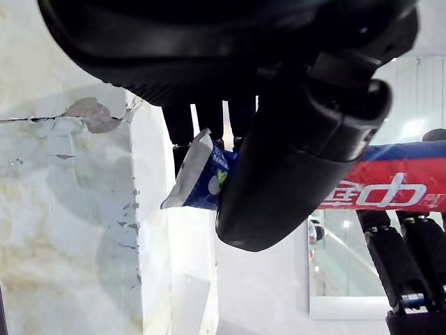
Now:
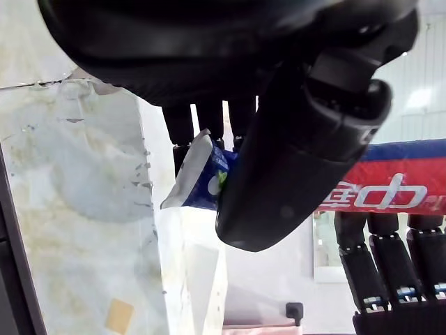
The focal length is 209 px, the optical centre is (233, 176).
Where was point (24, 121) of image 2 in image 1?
[12, 154]
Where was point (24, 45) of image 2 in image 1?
[21, 81]
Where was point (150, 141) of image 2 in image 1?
[141, 177]
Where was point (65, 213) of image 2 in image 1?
[46, 252]
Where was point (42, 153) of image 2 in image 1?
[28, 188]
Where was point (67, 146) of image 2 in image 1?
[55, 182]
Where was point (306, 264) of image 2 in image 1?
[301, 297]
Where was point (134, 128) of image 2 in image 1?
[124, 166]
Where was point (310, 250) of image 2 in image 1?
[306, 282]
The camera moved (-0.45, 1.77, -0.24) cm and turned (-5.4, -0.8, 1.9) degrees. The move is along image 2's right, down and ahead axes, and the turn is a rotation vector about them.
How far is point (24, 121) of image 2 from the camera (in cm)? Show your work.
In image 1: (12, 154)
Lens distortion: small
Corrected for the turn = (12, 154) rotated by (5.4, 0.8, -1.9) degrees = (14, 142)
Shift in y = 142 - 121 = 21 px
Pixels from centre = 142 - 176 = -34 px
Depth = (focal length * move down - pixels from centre * move ahead) / shift = (209 * 1.77 - (-34) * (-0.24)) / 21 = (369.93 - 8.16) / 21 = 361.77 / 21 = 17.2 cm
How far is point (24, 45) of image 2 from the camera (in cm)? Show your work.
In image 1: (21, 81)
Lens distortion: too large to triangulate
Depth by eye: about 16.2 cm
